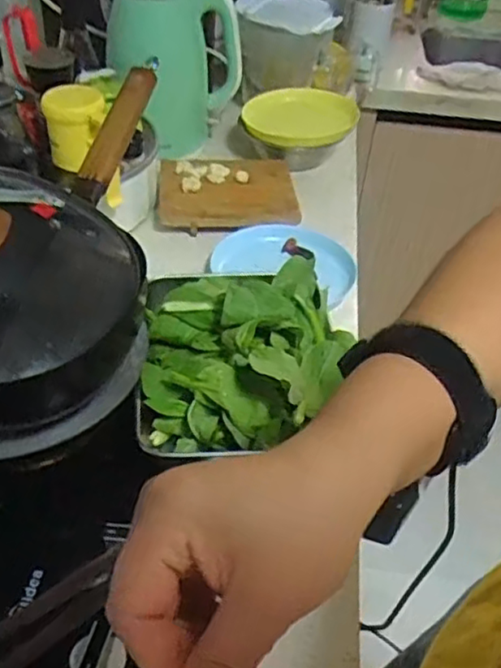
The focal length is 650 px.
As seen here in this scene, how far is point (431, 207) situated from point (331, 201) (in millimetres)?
449

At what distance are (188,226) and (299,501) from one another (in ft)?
2.188

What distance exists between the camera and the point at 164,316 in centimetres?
62.3

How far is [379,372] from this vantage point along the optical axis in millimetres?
274

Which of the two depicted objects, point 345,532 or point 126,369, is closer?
point 345,532

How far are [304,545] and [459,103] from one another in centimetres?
121.9

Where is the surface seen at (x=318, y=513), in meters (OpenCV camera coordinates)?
(0.024, 0.065, 0.231)

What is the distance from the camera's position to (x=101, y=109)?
2.376 feet

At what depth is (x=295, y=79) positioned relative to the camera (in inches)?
41.02

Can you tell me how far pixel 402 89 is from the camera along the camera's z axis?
4.105 feet

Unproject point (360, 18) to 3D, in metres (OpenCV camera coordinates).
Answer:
(0.178, -0.512, 1.110)

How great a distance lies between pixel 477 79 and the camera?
1.270m

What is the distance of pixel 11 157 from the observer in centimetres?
77.9

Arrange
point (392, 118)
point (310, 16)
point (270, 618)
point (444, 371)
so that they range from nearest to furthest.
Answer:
point (270, 618) → point (444, 371) → point (310, 16) → point (392, 118)

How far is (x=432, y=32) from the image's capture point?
1.475 metres

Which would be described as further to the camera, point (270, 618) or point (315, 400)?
point (315, 400)

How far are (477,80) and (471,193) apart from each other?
0.225 metres

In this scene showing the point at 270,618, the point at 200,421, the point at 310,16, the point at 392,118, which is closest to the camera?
the point at 270,618

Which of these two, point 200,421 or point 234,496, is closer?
point 234,496

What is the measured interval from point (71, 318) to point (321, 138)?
489 millimetres

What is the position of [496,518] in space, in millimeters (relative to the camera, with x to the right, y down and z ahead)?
(621, 466, 1638)

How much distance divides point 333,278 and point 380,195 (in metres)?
0.616

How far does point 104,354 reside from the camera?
0.565 metres
